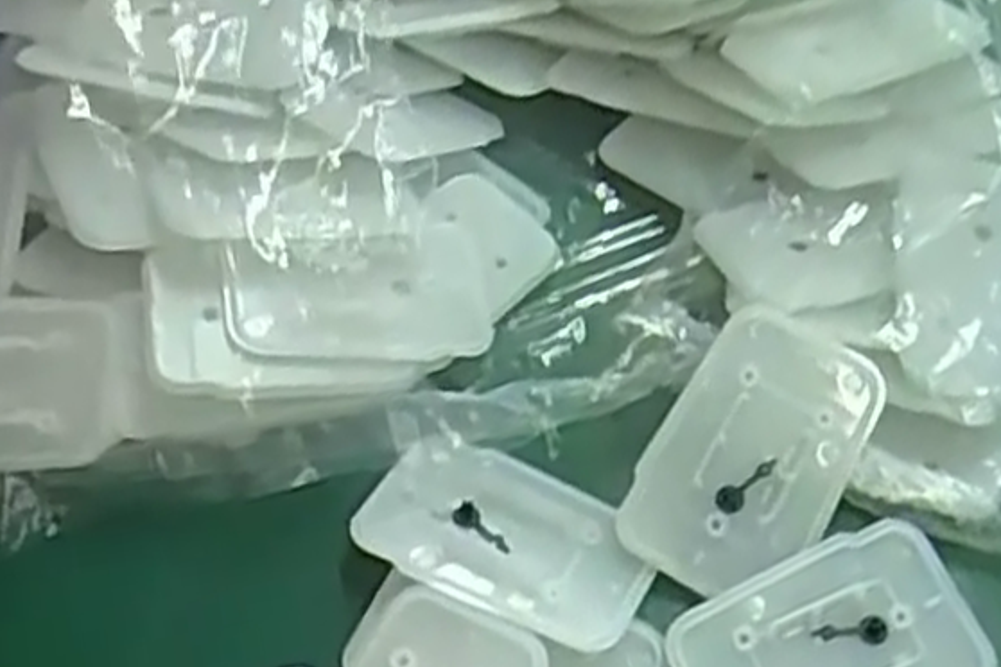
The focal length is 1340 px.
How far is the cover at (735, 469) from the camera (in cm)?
31.9
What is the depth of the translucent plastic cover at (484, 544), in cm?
32.0
